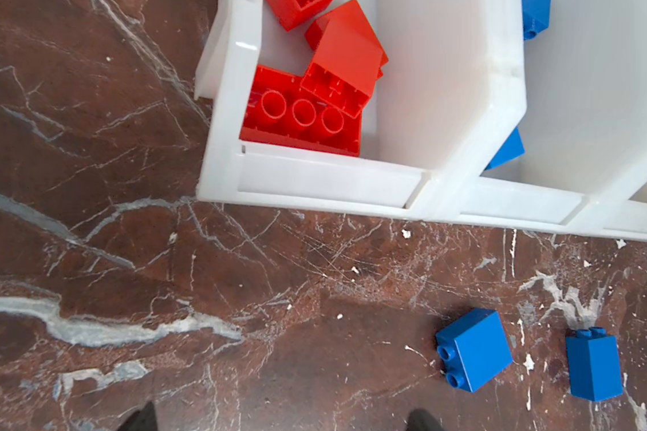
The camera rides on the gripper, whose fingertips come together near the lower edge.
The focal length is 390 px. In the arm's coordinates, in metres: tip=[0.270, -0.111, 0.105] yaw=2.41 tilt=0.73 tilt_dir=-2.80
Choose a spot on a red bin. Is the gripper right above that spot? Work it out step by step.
Red bin: pixel (227, 50)
Where the gripper would land: (201, 358)
Gap right in the picture ≈ -0.010 m (measured parallel to the ground, though from here the point appears right of the landing spot)
Gap up in the picture ≈ 0.103 m
Picture right, in the arm's axes = (cos(yaw), sin(yaw)) = (cos(2.41), sin(2.41)) = (-0.744, 0.668)
Picture up, in the arm's axes = (-sin(yaw), cos(yaw)) = (-0.668, -0.744)
Move = gap right × picture right + gap up × picture up = -0.010 × (-0.744, 0.668) + 0.103 × (-0.668, -0.744) = (-0.061, -0.083) m
Goal = tip + move = (0.270, -0.111) + (-0.061, -0.083) = (0.209, -0.194) m
Distance to move = √((-0.061)² + (-0.083)²) = 0.103 m
Lined up (within 0.02 m)? 0.103 ≥ 0.02, so no
